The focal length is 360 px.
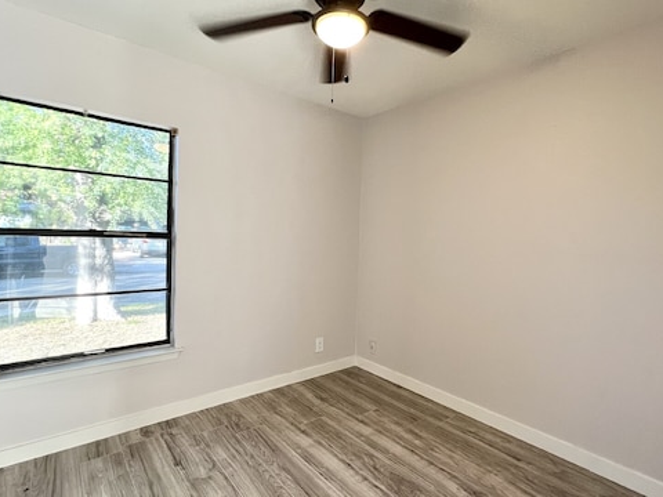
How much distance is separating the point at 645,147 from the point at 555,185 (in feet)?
1.55

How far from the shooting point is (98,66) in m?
2.28

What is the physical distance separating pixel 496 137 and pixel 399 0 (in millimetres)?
1174

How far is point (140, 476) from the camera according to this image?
2.02 metres

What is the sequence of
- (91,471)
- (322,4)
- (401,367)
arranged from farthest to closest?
(401,367) > (91,471) > (322,4)

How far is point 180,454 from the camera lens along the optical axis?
2.21m

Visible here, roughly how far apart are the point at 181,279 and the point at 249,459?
1255 millimetres

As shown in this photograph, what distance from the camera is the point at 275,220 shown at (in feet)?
10.0

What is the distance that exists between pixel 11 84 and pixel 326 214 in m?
2.20

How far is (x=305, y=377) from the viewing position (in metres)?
3.30

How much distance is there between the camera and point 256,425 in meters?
2.52

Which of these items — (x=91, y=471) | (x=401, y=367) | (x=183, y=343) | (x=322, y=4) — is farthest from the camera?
(x=401, y=367)

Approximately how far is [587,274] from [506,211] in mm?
642

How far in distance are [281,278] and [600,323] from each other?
7.56 ft

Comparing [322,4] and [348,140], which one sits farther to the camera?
[348,140]

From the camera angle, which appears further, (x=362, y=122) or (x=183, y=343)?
(x=362, y=122)

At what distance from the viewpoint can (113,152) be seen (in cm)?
242

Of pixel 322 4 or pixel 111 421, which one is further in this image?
pixel 111 421

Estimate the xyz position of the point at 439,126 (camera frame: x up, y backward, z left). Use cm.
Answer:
(99, -286, -89)

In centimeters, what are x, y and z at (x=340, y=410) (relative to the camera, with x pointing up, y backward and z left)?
(-123, -272, -8)

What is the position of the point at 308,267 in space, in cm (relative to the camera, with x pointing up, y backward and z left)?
(-17, -330, 19)

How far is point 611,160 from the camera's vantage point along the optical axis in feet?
6.30

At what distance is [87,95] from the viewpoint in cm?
225
